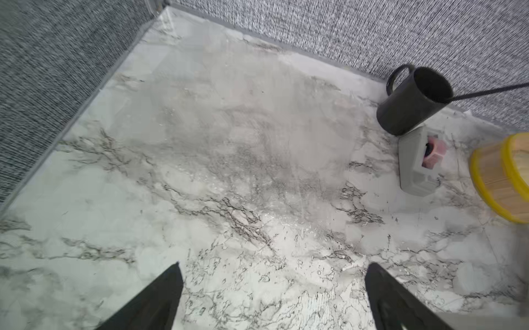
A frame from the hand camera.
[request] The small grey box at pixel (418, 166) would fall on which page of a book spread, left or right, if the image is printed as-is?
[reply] right
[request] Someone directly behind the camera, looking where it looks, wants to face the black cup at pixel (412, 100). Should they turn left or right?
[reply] right
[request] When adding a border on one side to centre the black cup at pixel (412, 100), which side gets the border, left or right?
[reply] right
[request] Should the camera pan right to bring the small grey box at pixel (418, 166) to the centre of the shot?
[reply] yes
